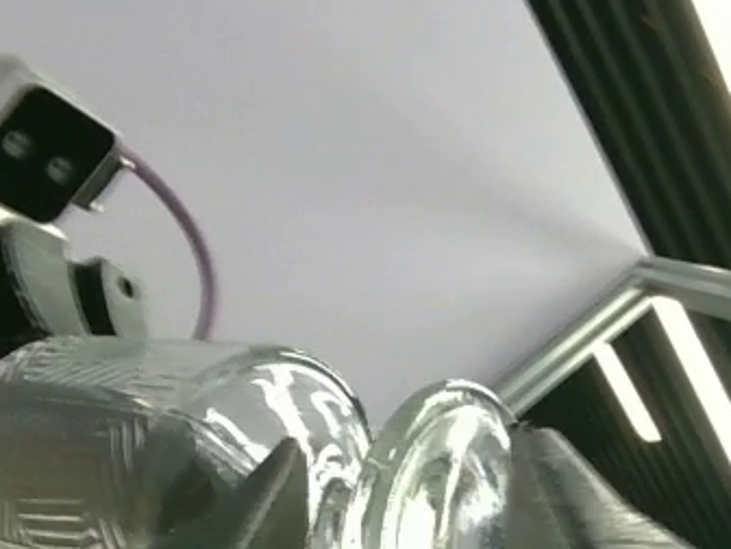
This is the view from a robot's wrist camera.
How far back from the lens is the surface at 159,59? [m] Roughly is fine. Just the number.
0.75
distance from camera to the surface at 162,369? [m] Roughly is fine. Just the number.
0.20
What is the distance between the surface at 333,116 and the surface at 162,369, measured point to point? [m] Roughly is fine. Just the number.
0.62
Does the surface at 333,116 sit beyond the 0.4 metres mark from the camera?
yes
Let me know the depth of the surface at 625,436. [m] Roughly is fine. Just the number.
4.12
